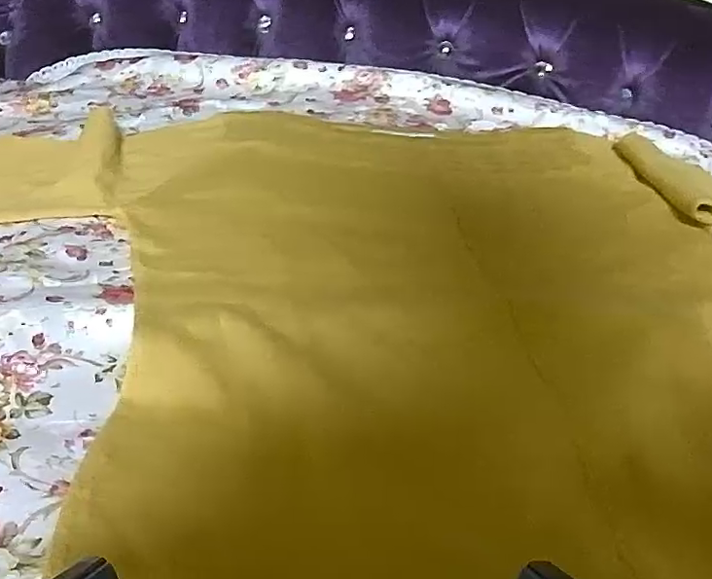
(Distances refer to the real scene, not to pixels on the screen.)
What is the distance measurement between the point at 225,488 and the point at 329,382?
80 mm

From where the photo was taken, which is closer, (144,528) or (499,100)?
(144,528)

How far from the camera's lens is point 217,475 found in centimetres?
27.9

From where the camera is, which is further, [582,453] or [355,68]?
[355,68]

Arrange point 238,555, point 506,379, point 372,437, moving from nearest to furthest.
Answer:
point 238,555, point 372,437, point 506,379

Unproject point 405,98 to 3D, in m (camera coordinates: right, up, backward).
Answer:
(0.047, 0.182, -0.672)

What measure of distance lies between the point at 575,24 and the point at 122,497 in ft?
2.013

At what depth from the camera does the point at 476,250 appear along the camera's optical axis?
17.74 inches

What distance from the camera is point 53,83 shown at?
0.680m

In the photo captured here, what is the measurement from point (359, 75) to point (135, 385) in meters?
0.452

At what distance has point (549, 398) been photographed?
1.121 ft

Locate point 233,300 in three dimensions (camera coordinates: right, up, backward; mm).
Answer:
(-64, -5, -379)

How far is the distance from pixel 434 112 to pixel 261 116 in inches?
6.46

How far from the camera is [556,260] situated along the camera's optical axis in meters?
0.453

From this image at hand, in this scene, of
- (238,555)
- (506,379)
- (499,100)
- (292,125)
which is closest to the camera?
(238,555)

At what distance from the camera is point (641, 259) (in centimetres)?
46.8

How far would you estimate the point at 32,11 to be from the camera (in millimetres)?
737

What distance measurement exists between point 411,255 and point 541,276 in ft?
0.264

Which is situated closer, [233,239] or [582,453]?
[582,453]

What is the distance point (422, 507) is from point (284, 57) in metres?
0.600

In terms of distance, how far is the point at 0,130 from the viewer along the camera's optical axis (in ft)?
1.899

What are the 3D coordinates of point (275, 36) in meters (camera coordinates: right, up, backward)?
(-0.083, 0.278, -0.753)

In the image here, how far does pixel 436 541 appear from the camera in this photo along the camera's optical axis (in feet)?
0.859
